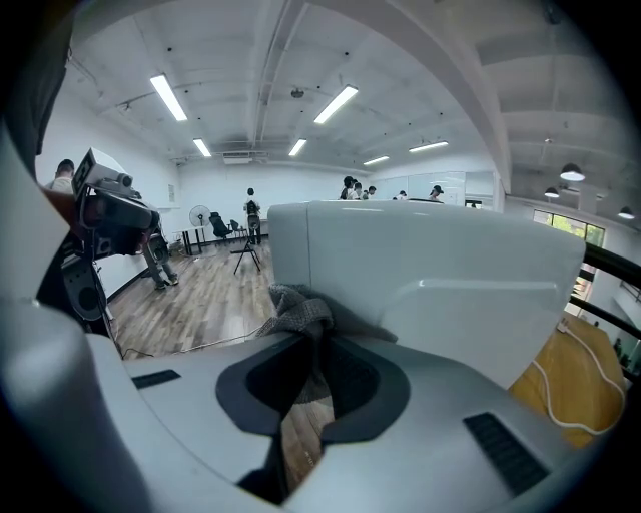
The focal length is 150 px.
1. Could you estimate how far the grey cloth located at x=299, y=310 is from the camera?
Roughly 0.101 meters
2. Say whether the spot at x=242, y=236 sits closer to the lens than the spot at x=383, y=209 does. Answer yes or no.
No
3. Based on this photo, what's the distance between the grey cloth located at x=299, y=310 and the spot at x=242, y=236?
Roughly 5.808 meters
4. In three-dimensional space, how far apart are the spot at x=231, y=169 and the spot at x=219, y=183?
Roughly 0.642 meters
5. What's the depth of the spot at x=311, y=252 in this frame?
Roughly 0.108 meters
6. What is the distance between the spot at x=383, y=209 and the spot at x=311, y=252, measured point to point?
Roughly 0.057 meters
